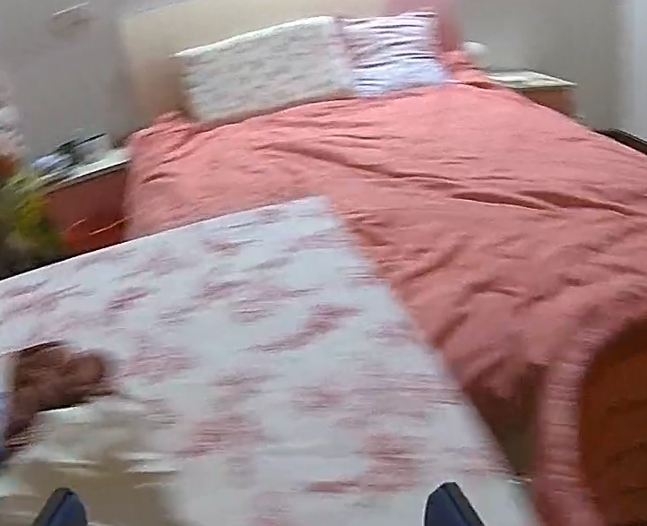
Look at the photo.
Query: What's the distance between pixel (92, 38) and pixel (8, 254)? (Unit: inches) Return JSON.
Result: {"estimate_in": 43.0}
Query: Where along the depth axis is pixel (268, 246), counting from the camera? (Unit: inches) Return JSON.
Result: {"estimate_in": 18.8}
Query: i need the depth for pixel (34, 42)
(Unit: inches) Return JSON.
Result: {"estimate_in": 82.4}
